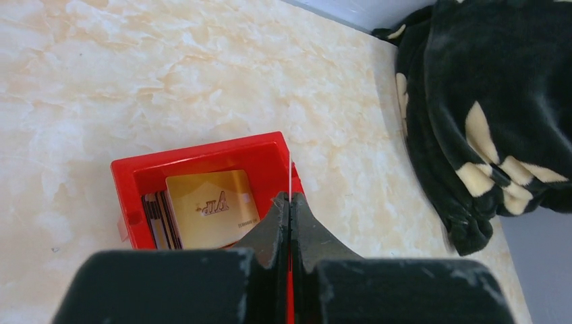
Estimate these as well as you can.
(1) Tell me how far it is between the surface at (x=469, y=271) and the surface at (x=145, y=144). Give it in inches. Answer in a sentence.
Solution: As the crow flies, the surface at (x=469, y=271) to the surface at (x=145, y=144) is 10.2 in.
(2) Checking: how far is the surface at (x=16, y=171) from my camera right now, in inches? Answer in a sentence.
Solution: The camera sees the surface at (x=16, y=171) at a depth of 7.8 in.
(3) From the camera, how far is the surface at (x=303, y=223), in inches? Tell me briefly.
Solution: The surface at (x=303, y=223) is at a depth of 4.1 in.
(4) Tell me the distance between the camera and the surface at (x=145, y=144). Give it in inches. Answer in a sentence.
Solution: Measured from the camera, the surface at (x=145, y=144) is 9.8 in away.
